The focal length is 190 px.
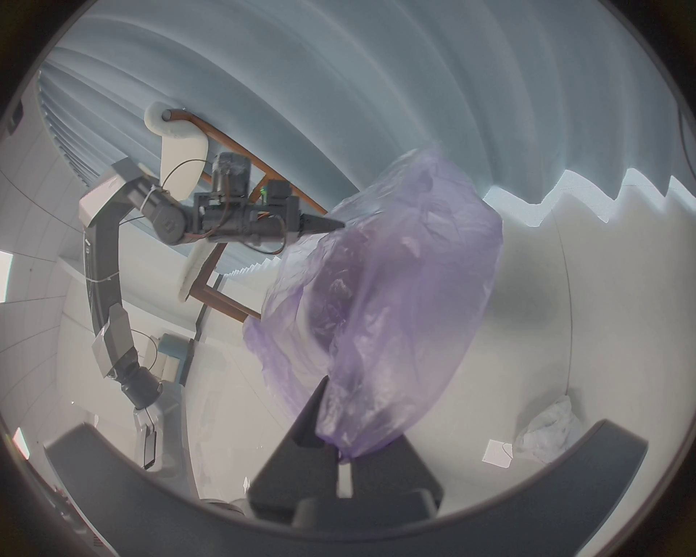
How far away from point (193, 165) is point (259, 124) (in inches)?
12.06

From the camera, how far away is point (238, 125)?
356mm

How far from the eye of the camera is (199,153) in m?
0.426

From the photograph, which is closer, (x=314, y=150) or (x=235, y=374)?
(x=314, y=150)

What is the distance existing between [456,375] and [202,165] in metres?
0.941

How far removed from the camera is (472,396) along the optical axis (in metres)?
0.255

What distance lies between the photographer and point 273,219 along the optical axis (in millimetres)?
254

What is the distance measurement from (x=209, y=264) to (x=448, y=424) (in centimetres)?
61.9

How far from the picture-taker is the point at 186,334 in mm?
2510

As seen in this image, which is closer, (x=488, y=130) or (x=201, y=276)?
(x=488, y=130)

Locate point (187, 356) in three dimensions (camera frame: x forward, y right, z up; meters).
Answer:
(2.327, -2.577, -1.262)

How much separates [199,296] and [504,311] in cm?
64.7

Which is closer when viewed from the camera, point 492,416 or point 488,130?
point 492,416

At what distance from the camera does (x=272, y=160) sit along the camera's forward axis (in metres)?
0.443

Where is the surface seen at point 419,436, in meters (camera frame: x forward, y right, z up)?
(0.274, 0.138, -0.296)

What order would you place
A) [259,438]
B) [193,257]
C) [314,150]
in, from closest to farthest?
[193,257], [314,150], [259,438]

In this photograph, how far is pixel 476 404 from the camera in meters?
0.242

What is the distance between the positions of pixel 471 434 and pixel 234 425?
1080 millimetres

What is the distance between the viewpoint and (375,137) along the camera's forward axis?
371 mm

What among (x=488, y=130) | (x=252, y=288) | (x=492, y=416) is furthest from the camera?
(x=252, y=288)

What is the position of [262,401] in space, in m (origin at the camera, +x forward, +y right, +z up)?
(0.659, -0.352, -0.515)

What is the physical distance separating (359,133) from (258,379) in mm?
989

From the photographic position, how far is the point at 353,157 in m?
0.395
